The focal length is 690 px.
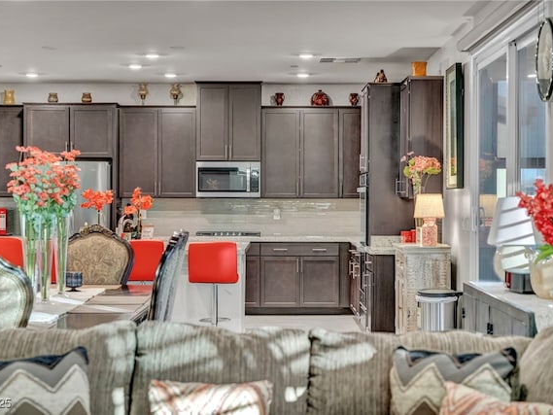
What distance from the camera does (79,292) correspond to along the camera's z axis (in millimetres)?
4370

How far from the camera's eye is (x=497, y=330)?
3.66 meters

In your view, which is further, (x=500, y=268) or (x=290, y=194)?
(x=290, y=194)

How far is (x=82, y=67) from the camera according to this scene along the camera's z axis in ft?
25.2

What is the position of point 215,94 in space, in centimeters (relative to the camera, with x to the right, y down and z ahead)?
(-75, -138, 844)

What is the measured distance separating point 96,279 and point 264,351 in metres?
2.79

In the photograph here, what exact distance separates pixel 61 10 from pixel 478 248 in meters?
3.76

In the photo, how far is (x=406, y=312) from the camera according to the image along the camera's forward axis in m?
6.09

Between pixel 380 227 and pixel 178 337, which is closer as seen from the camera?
pixel 178 337

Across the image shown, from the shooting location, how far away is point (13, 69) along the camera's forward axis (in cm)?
782

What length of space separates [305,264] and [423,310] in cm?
299

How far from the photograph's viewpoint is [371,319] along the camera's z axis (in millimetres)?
6798

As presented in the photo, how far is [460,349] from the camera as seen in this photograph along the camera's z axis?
2380mm

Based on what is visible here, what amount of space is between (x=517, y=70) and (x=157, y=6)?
8.70 ft

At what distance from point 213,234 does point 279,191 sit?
99 centimetres

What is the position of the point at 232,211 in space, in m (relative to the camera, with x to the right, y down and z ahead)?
(-0.57, 0.05, 8.97)

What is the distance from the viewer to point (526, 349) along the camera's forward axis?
237 centimetres

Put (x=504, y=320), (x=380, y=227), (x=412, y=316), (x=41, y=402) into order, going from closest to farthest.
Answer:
(x=41, y=402) → (x=504, y=320) → (x=412, y=316) → (x=380, y=227)

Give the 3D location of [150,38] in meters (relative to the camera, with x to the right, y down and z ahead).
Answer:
(-1.15, -1.54, 6.28)

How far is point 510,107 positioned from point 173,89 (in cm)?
492

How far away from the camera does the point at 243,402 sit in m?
2.18

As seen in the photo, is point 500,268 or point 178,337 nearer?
point 178,337

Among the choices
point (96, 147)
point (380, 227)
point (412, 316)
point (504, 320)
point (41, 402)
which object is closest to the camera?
point (41, 402)
